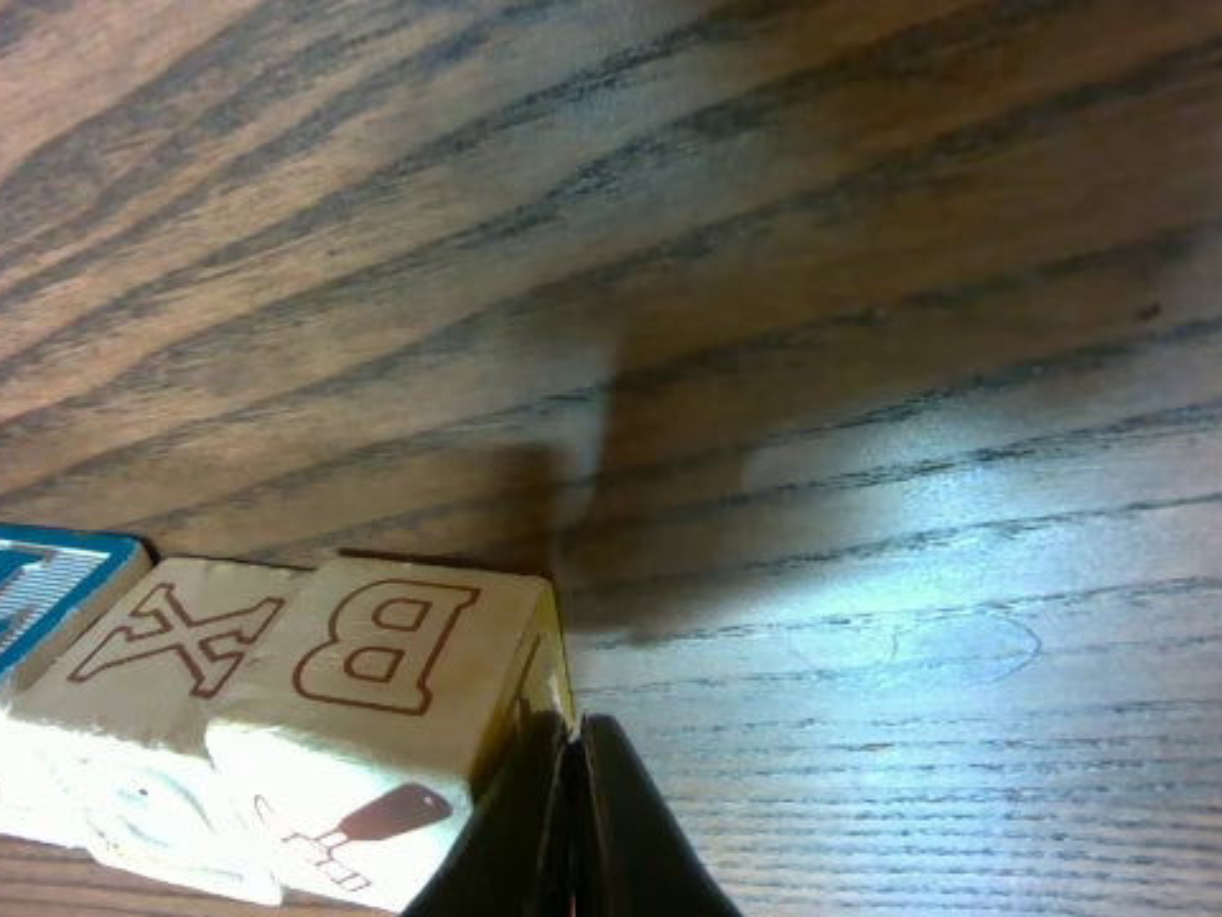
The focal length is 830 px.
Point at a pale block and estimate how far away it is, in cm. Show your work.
Pixel: (385, 689)
Opposite edges: (265, 849), (502, 576)
Size in pixels = sqrt((502 - 265)^2 + (849 - 576)^2) = 362 px
Real size ≈ 3.9 cm
Depth = focal length * real size / size in pixels = 830 * 3.9 / 362 = 8.9 cm
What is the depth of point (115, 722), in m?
0.092
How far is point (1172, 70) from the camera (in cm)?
5.9
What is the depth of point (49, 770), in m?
0.098
